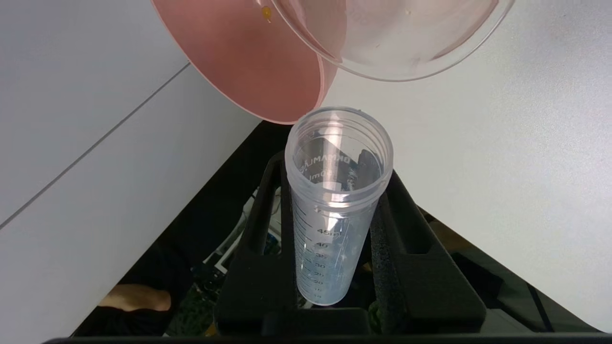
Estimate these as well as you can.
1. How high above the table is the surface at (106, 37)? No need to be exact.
about 4 inches
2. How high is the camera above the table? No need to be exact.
about 7 inches
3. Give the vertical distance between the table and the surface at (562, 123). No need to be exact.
about 0 inches
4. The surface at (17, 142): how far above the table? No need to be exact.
about 8 inches
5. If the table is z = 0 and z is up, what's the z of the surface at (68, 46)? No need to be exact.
about 5 inches
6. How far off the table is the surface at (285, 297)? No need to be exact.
about 7 inches
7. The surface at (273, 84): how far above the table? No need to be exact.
about 2 inches
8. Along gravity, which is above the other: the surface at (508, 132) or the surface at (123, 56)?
the surface at (123, 56)
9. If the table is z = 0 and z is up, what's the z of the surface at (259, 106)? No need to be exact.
about 3 inches
